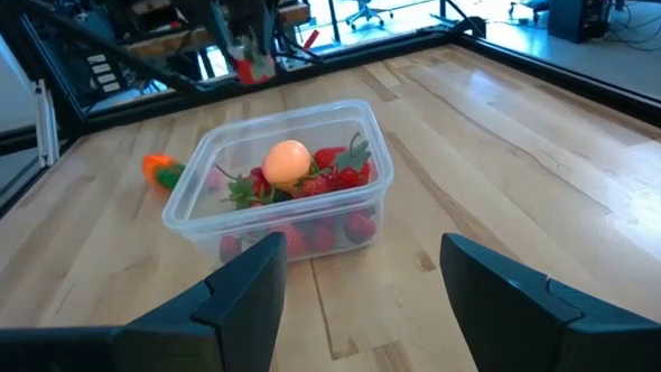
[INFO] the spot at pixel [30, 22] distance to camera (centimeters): 58.6
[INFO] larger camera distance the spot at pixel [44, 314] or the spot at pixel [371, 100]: spot at pixel [371, 100]
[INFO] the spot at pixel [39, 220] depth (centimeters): 44.4
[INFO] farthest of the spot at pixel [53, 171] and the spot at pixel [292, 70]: spot at pixel [292, 70]
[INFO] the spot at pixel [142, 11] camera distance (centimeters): 31.8
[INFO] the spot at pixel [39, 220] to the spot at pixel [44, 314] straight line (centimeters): 19.4
